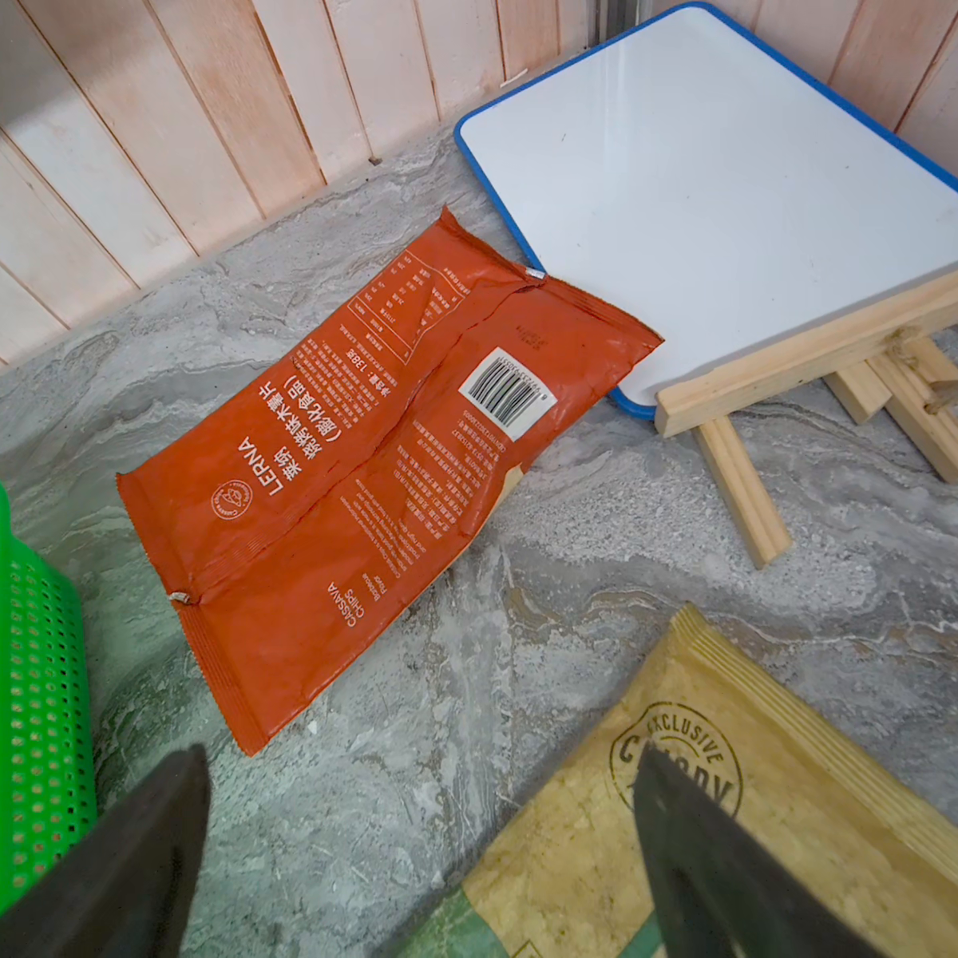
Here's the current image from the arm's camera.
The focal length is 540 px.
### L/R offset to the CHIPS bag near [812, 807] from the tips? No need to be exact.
About 140 millimeters to the right, I think.

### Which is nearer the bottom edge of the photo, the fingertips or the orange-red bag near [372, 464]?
The fingertips are nearer the bottom of the photo than the orange-red bag near [372, 464].

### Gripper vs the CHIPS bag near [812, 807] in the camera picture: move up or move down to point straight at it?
Shift down.

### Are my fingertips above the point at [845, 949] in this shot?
Yes.

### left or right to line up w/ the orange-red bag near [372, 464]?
That's left.

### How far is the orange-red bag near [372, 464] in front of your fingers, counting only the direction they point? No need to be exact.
Around 233 millimeters forward.

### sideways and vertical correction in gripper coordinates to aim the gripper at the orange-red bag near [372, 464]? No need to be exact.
Move the gripper 32 millimeters to the left and 55 millimeters down.

